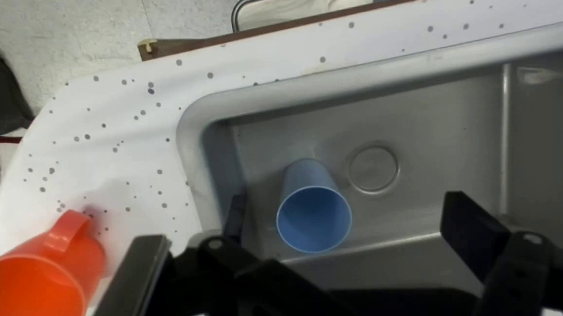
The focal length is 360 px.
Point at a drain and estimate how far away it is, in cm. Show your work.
Pixel: (373, 166)
Edge pixels: (352, 183), (393, 155)
Size in pixels = √((393 - 352)² + (183 - 155)²) = 50 px
True size ≈ 3.7 cm
Distance from the camera = focal length · true size / size in pixels = 360 · 3.7 / 50 = 26.6 cm
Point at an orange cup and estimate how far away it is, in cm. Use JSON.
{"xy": [37, 282], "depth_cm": 22.6}
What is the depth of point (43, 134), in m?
0.21
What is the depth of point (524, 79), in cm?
22.8
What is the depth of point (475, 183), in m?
0.28
